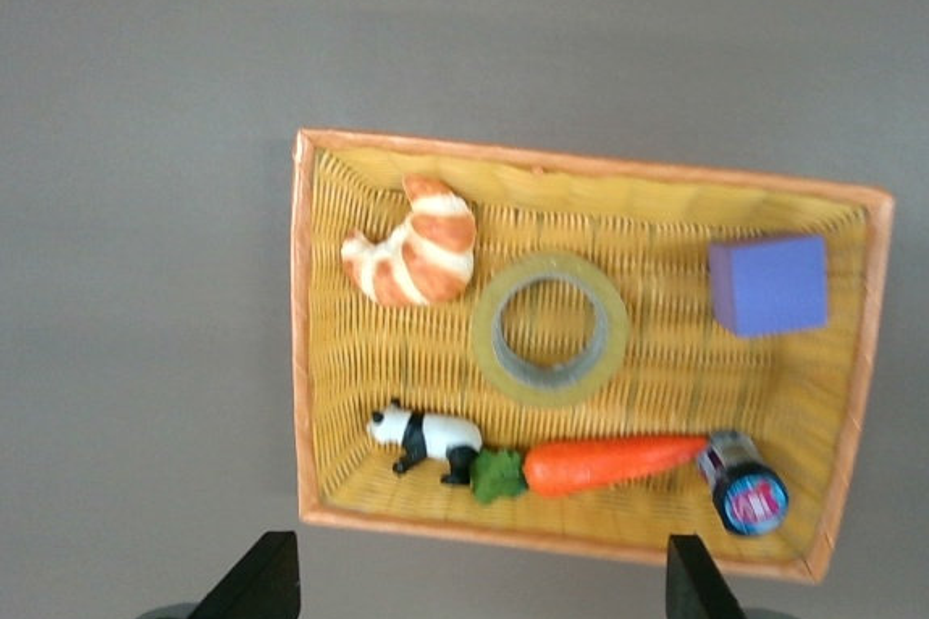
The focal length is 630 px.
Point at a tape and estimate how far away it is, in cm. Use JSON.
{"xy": [566, 383], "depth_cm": 45.6}
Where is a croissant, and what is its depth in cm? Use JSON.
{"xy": [422, 267], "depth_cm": 43.4}
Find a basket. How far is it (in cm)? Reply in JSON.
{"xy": [643, 222], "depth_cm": 47.0}
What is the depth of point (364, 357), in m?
0.499
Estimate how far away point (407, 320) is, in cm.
49.3
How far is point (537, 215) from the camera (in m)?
0.476
